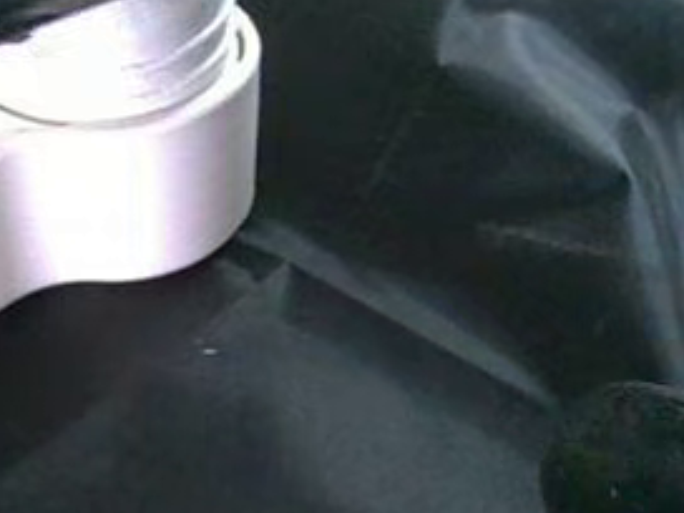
Query: Find the distance between point [599, 84] and the camera.
Result: 23.6 cm, roughly.
Query: Find the distance between point [453, 174] and the camera.
Result: 21.4 cm, roughly.
Query: Find the distance between point [119, 504] and the camera.
Result: 15.3 cm, roughly.
